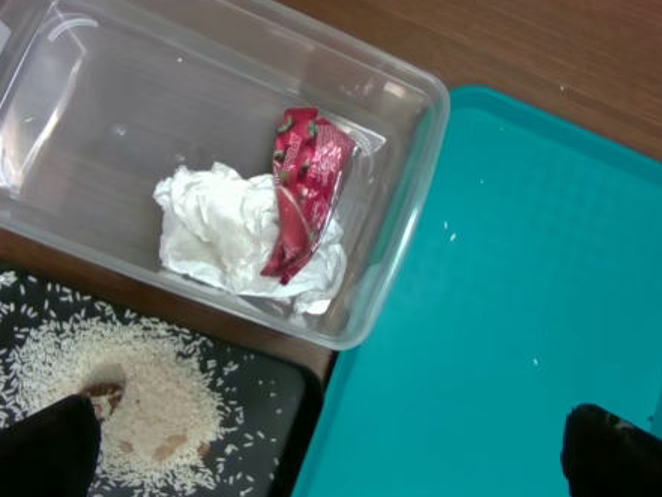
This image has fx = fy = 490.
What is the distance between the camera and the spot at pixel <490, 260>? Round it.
The spot at pixel <490, 260> sits about 0.41 m away.
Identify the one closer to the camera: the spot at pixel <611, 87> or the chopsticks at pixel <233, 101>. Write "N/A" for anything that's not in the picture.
N/A
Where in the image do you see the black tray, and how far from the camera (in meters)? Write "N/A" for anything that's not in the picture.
<263, 430>, 0.38 m
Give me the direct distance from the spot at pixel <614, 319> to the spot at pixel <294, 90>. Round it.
Roughly 0.34 m.
